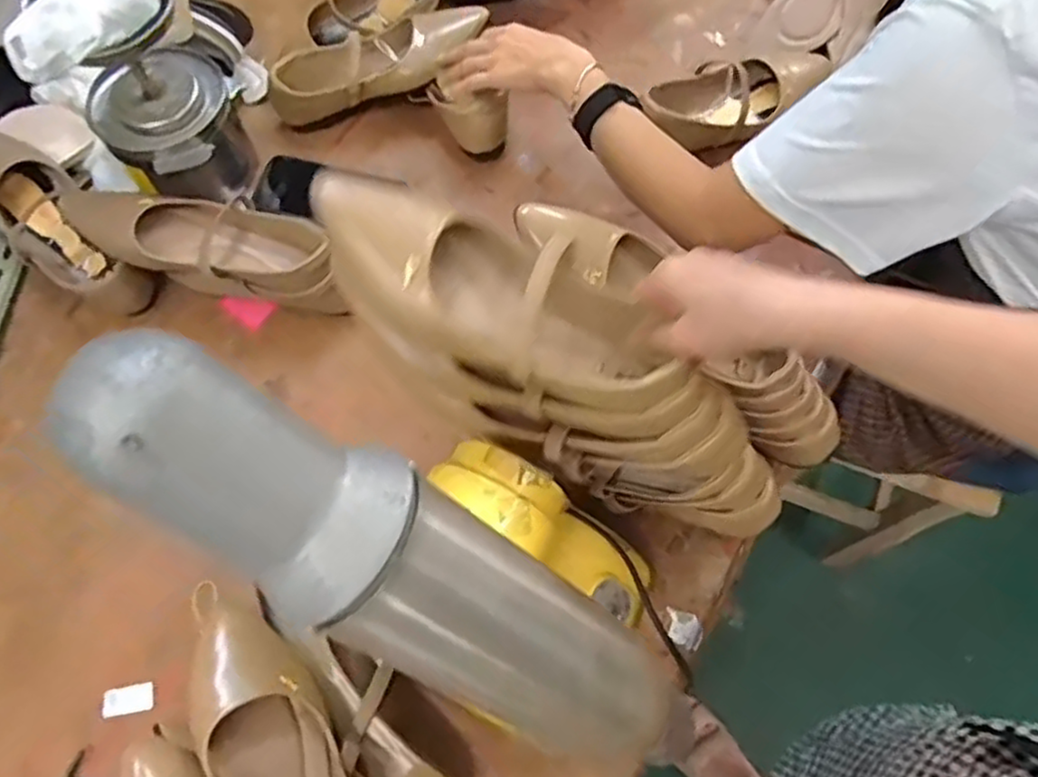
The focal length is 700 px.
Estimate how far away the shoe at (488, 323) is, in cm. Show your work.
Edge pixels: (310, 191), (688, 381)
Real size across the line of sight ≈ 27.0 cm
Size in the image = sqrt((688 - 310)^2 + (381 - 191)^2) = 423 px
Distance from the camera = focal length * real size / size in the image = 700 * 27.0 / 423 = 44.7 cm
